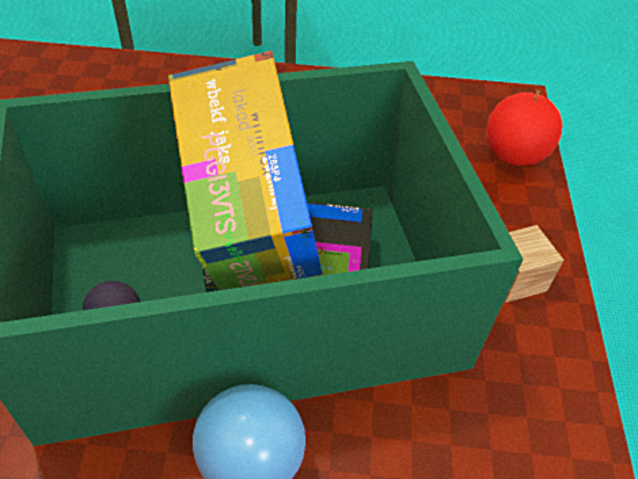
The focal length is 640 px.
Point (270, 219) is at a depth of 13.3 inches.
In camera coordinates, the box @ (242, 174) has a depth of 13.8 inches.
The ball @ (249, 441) appears at a camera distance of 13.3 inches.
The camera is separated from point (302, 220) by 13.2 inches.
